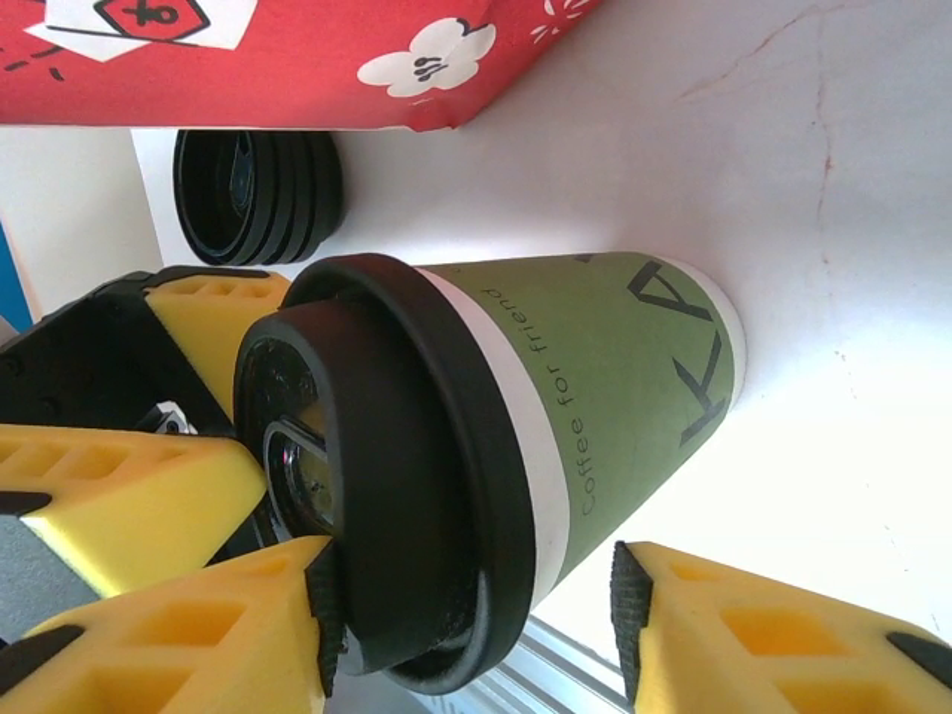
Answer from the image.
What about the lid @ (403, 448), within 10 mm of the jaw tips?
Nope
